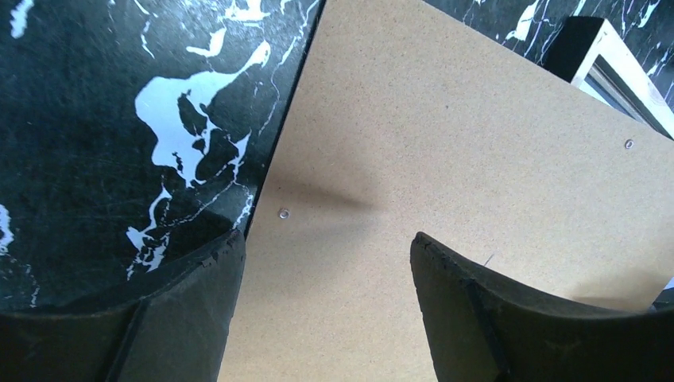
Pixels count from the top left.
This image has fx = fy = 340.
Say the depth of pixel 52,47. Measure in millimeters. 90 mm
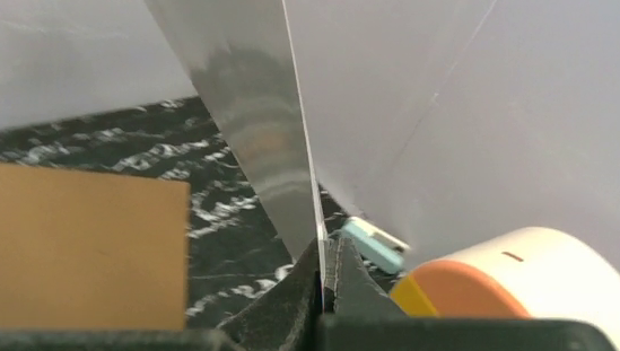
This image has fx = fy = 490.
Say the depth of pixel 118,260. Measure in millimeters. 618 mm
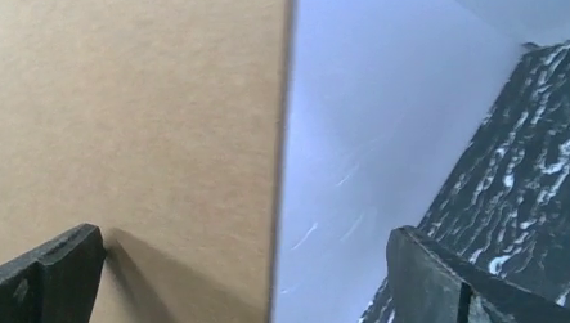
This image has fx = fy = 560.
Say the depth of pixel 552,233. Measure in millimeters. 604 mm
